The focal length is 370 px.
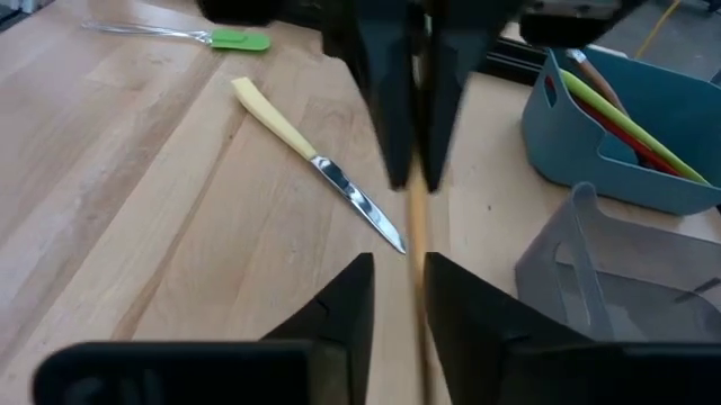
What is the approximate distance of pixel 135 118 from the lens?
0.970 feet

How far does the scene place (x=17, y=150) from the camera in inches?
10.07

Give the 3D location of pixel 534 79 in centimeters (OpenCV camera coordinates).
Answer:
(21.4, -15.6, 45.1)

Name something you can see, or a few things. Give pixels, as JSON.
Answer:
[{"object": "handle", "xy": [420, 225]}]

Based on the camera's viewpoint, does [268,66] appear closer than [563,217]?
No

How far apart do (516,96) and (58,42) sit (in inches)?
18.80

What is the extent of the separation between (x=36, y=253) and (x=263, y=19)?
0.193 m

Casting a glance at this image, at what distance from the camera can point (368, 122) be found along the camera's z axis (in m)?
0.352

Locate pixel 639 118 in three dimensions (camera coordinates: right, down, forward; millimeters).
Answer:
(312, -96, 407)

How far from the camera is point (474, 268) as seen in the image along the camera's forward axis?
0.272 m

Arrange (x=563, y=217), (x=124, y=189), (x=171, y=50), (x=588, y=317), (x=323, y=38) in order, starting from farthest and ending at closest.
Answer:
(x=171, y=50)
(x=124, y=189)
(x=563, y=217)
(x=588, y=317)
(x=323, y=38)

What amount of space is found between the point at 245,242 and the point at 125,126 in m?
0.146

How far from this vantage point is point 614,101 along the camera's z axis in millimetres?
352

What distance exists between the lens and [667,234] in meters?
0.253

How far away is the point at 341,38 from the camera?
14.7cm

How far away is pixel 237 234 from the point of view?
0.250 m

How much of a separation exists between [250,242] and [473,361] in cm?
20.3

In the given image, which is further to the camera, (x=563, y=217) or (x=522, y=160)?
(x=522, y=160)
